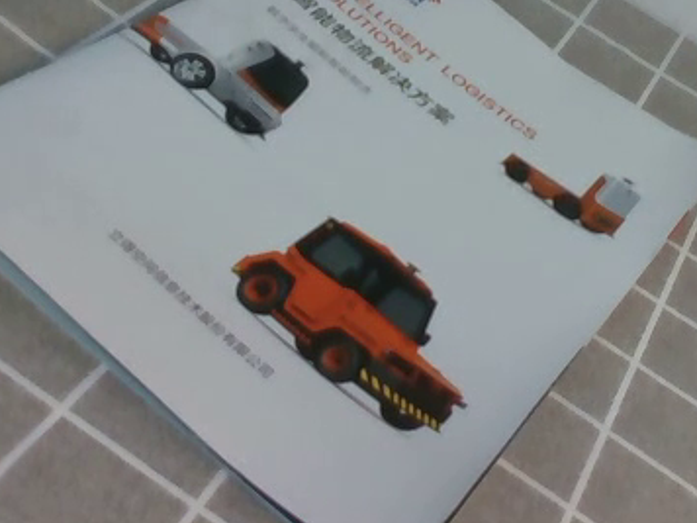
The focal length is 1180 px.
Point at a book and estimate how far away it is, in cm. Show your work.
Position in the image: (320, 200)
Opposite edges: (116, 34), (556, 377)
Size in pixels = √((556 - 116)² + (377 - 34)²) = 558 px
Real size ≈ 20.4 cm
Distance = focal length × real size / size in pixels = 1180 × 20.4 / 558 = 43.1 cm
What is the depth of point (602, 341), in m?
0.44
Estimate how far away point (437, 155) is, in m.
0.47
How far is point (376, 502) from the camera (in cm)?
35.2
